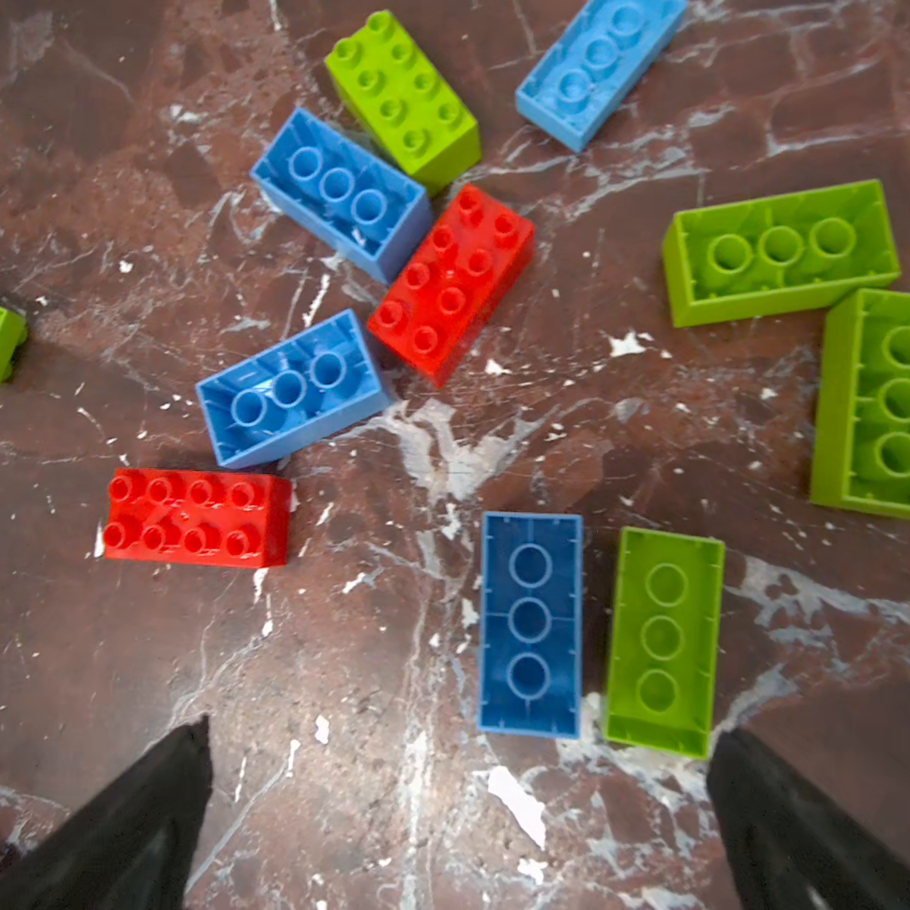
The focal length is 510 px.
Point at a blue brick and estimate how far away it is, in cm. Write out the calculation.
Pixel: (529, 680)
Endpoints: (481, 624), (581, 626)
Apparent size = sqrt((581 - 481)**2 + (626 - 624)**2) = 100 px
Real size ~ 3.2 cm
Depth = focal length * real size / apparent size = 510 * 3.2 / 100 = 16.3 cm
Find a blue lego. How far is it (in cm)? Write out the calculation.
Pixel: (297, 393)
Endpoints: (210, 433), (372, 356)
Apparent size = sqrt((372 - 210)**2 + (433 - 356)**2) = 179 px
Real size ~ 6.5 cm
Depth = focal length * real size / apparent size = 510 * 6.5 / 179 = 18.5 cm
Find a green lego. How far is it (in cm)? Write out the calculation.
Pixel: (671, 566)
Endpoints: (610, 638), (717, 647)
Apparent size = sqrt((717 - 610)**2 + (647 - 638)**2) = 107 px
Real size ~ 3.3 cm
Depth = focal length * real size / apparent size = 510 * 3.3 / 107 = 15.7 cm
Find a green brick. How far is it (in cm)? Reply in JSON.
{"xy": [777, 254], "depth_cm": 17.7}
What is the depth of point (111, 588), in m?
0.210
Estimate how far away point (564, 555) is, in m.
0.167
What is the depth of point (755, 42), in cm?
20.2
